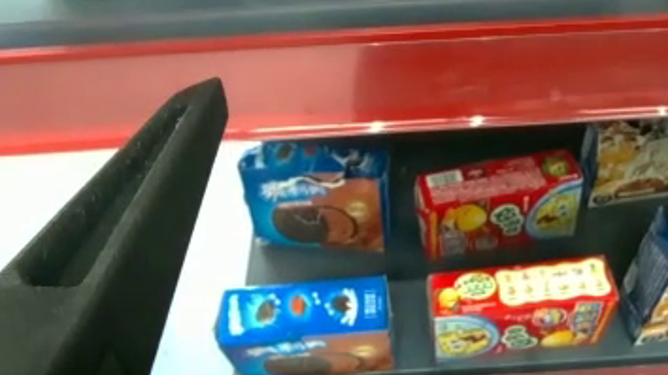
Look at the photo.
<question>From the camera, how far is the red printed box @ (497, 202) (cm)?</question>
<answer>Depth: 55.4 centimetres.</answer>
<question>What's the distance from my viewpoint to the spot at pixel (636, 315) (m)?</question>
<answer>0.515 metres or so.</answer>
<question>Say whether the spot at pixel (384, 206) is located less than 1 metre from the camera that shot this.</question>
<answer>yes</answer>
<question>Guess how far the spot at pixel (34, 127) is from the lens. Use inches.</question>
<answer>10.0 inches or so.</answer>
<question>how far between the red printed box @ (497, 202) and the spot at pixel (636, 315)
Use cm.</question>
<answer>~15.4 centimetres</answer>
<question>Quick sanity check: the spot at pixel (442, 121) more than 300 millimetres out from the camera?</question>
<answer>no</answer>
